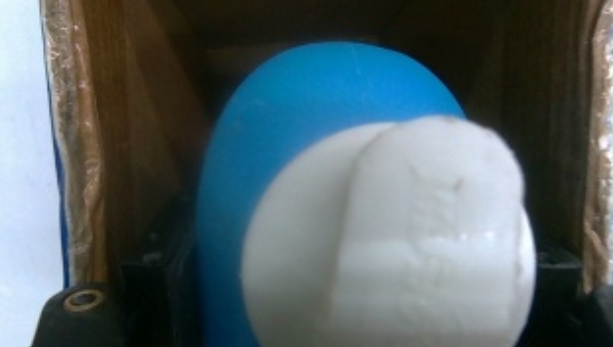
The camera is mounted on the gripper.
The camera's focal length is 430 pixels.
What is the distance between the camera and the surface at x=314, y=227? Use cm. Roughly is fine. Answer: roughly 6 cm
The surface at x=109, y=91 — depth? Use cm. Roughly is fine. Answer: roughly 8 cm
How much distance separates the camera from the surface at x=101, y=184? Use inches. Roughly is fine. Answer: roughly 3 in
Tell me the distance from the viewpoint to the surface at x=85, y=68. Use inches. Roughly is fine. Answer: roughly 3 in
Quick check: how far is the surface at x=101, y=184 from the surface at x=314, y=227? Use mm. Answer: roughly 42 mm
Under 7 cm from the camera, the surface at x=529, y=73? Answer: no
